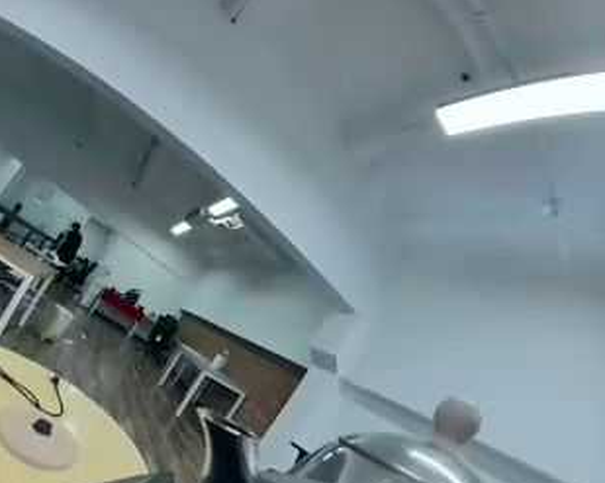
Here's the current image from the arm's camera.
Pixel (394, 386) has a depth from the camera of 2.408 m.
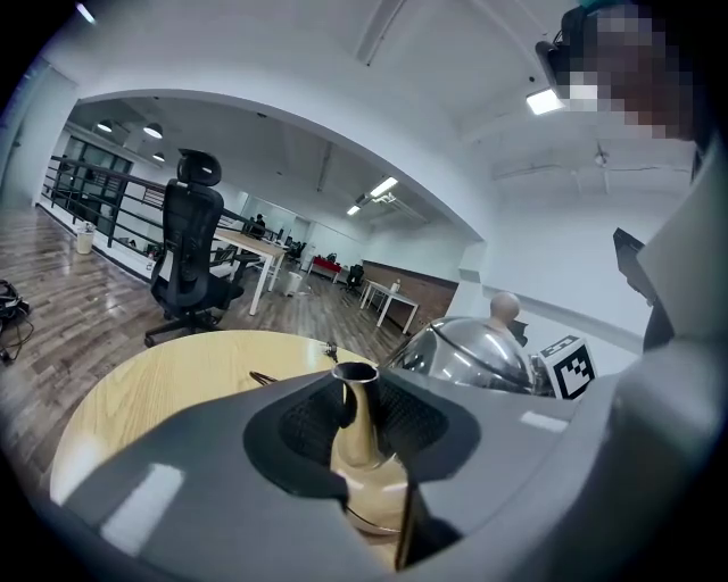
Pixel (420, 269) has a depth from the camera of 3.870 m.
